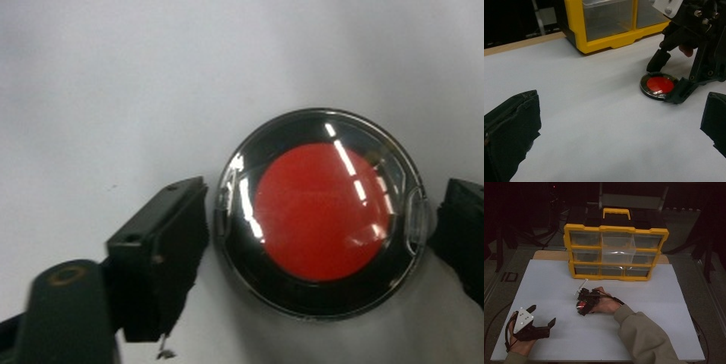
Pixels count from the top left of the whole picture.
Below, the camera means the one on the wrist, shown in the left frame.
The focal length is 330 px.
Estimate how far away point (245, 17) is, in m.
0.11
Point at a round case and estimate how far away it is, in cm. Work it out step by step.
Pixel: (321, 217)
Endpoints: (246, 139), (396, 289)
Size in the image = sqrt((396 - 246)**2 + (289 - 139)**2) = 212 px
True size ~ 6.2 cm
Distance = focal length * true size / size in the image = 330 * 6.2 / 212 = 9.7 cm
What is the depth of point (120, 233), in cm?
6.2
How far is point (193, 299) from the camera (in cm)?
10.2
